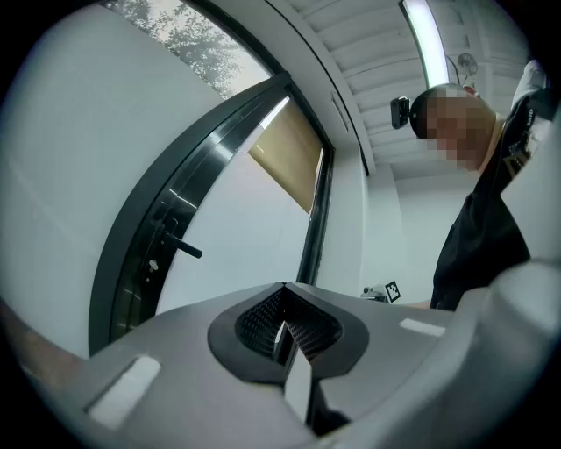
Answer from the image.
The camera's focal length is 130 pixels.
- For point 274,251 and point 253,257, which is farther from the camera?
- Point 274,251.
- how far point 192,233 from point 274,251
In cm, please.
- 40.8 cm.
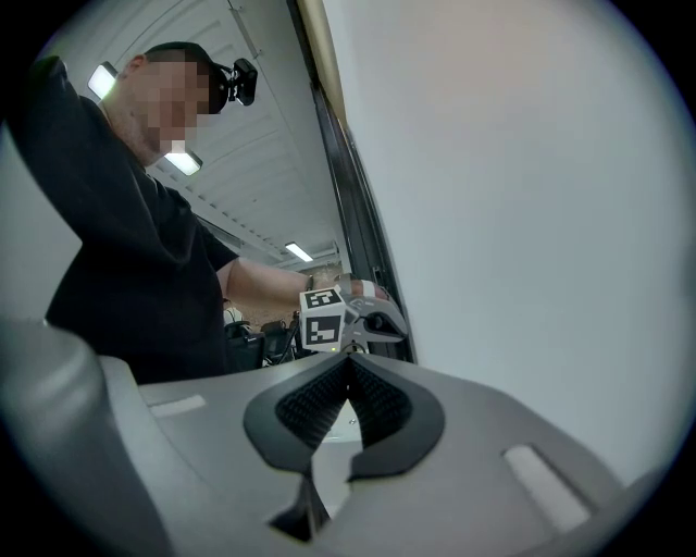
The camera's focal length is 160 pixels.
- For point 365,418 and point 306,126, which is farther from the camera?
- Point 306,126.
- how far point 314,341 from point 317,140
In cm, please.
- 174.9 cm.
